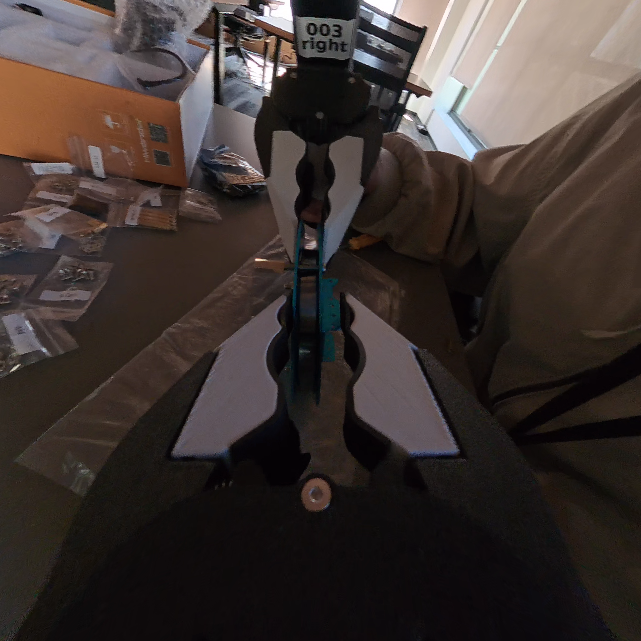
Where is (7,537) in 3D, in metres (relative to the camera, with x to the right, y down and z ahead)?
(-0.147, 0.102, 0.126)

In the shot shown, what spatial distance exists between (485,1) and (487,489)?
5.66 meters

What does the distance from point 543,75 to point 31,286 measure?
371.3 cm

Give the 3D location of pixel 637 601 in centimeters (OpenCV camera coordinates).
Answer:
(19.6, 17.3, 16.6)

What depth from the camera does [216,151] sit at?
1.116 feet

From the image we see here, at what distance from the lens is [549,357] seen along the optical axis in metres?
0.25

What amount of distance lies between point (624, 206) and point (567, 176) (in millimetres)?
87

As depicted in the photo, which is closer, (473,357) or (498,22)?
(473,357)

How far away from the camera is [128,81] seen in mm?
356

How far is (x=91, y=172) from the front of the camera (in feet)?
0.97

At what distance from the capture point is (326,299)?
0.16m

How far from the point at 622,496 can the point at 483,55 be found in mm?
4951

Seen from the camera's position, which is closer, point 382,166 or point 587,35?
point 382,166

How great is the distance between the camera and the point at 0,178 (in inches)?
10.19

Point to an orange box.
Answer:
(86, 121)

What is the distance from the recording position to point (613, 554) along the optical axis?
17.9 cm

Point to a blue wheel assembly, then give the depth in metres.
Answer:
(307,313), 0.133 metres

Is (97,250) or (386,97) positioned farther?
(386,97)

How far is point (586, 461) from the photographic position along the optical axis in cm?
20.1
